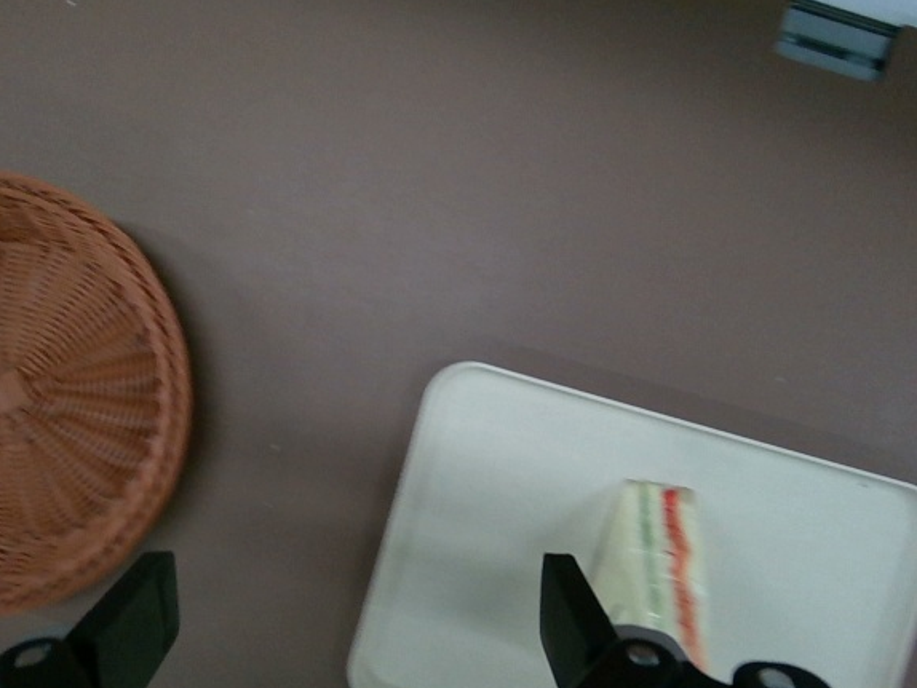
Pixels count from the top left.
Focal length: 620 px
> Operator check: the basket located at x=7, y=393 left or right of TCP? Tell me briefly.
Hmm, left.
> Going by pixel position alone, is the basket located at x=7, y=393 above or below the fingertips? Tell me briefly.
The basket located at x=7, y=393 appears above the fingertips in the photo.
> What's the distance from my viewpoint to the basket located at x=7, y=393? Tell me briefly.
44.3 cm or so.
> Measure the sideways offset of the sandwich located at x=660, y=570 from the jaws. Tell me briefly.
Around 16.2 cm right.
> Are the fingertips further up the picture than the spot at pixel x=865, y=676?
Yes.
